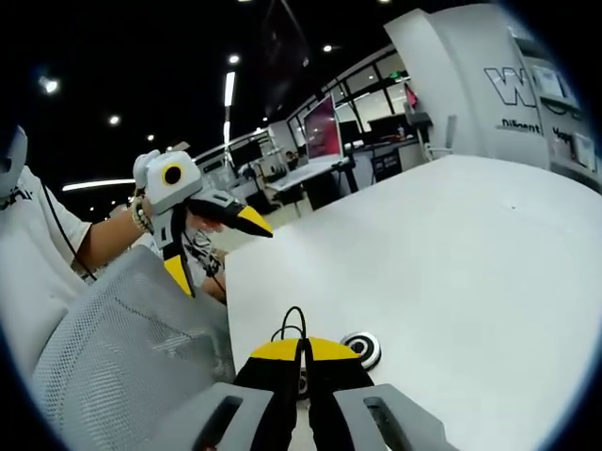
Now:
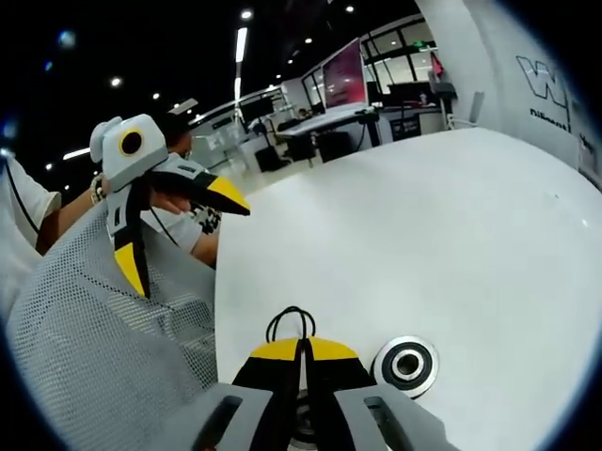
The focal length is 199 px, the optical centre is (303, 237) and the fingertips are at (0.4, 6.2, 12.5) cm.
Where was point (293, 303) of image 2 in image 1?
[294, 305]
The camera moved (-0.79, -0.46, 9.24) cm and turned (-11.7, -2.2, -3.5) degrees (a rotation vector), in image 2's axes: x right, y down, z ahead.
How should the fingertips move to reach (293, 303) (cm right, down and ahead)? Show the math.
Match in image 1: (294, 305)
Lens distortion: too large to triangulate
Depth ~ 17.4 cm
Right of the camera ~ -1.0 cm
Down from the camera ~ 6.1 cm
Offset = (right, down, depth) - fingertips = (-1.0, 6.1, 17.4) - (0.4, 6.2, 12.5) = (-1.4, -0.1, 4.9) cm
Between the fingers? no
